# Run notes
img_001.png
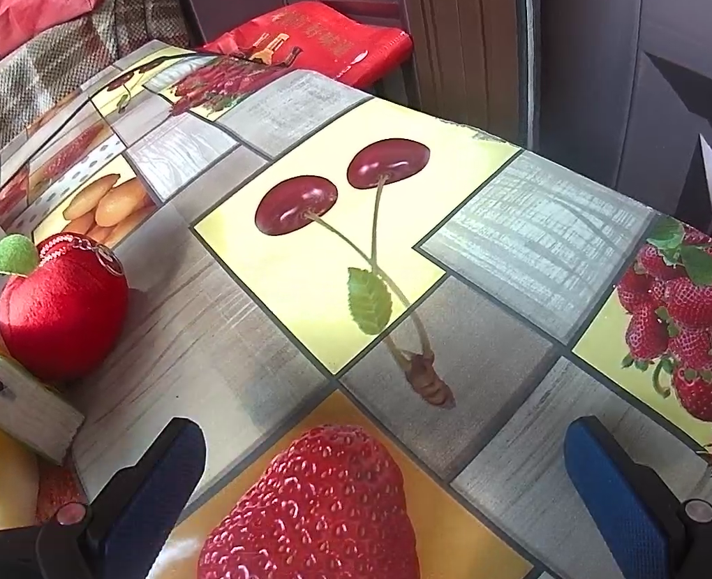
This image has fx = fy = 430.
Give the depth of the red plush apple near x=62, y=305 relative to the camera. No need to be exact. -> 0.14 meters.
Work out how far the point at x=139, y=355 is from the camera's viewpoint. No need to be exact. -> 0.16 meters.
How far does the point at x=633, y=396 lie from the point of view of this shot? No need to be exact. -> 0.10 meters.
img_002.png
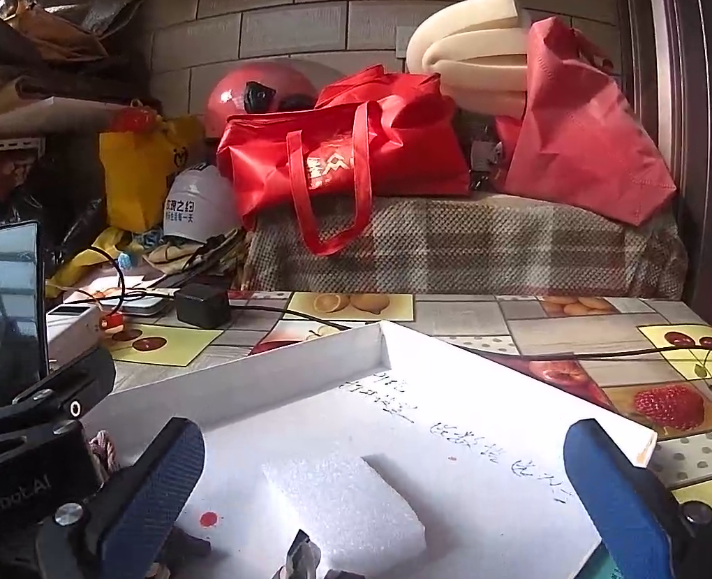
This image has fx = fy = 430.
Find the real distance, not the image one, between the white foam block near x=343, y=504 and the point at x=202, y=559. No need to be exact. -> 0.08 meters.
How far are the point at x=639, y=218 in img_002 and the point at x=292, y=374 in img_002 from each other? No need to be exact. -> 0.54 meters.
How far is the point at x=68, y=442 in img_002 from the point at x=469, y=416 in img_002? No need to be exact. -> 0.26 meters.
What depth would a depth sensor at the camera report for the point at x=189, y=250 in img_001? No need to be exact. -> 0.20 meters.
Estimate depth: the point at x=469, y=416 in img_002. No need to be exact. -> 0.29 meters.
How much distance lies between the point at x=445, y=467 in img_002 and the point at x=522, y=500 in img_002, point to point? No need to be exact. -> 0.05 meters.
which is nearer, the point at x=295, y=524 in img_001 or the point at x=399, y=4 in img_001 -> The point at x=295, y=524 in img_001.
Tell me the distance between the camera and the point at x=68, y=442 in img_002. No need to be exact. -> 0.09 meters.
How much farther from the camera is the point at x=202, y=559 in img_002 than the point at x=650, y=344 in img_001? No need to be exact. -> 0.06 meters.
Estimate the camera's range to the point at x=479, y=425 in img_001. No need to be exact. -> 0.12 meters.
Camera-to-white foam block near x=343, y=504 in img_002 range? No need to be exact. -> 0.19 meters.
